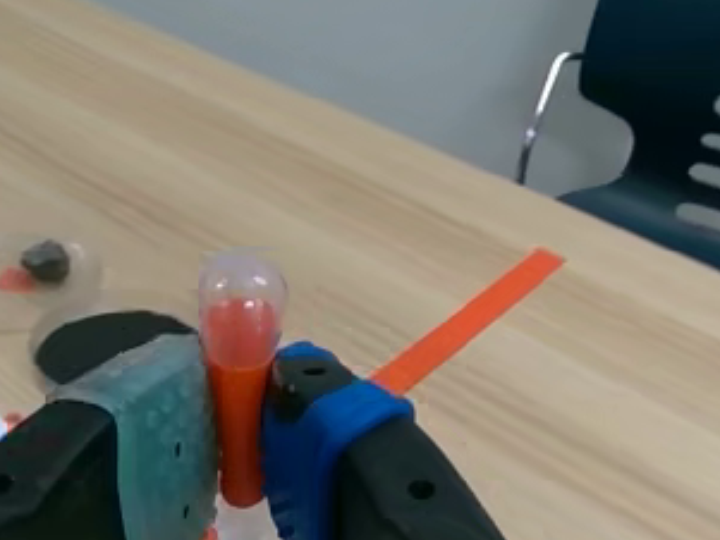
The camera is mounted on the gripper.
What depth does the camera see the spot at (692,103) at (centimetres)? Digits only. 116.6
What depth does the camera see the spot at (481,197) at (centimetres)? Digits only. 64.6
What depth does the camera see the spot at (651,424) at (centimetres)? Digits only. 47.2
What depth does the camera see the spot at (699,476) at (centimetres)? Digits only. 44.4
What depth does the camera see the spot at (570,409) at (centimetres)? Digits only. 47.3
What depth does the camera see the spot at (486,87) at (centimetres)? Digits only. 128.8
